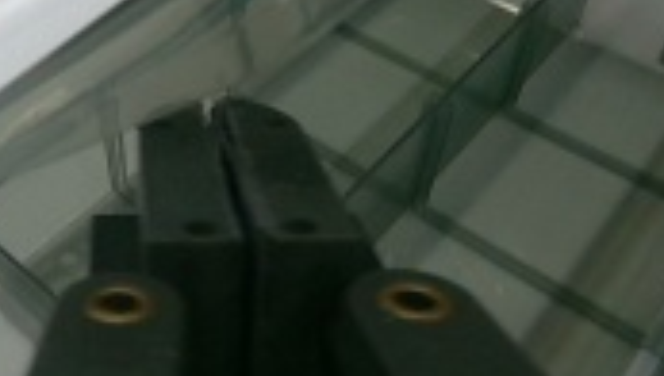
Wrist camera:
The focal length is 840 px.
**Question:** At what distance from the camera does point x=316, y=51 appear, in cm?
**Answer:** 27.1 cm

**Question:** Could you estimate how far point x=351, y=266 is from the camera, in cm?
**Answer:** 8.3 cm

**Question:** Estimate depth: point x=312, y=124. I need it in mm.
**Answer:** 251 mm

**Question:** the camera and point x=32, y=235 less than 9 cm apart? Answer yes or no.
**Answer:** no

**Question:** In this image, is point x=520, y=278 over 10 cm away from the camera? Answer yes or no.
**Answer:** yes

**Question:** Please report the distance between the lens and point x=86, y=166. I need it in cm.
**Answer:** 22.2 cm

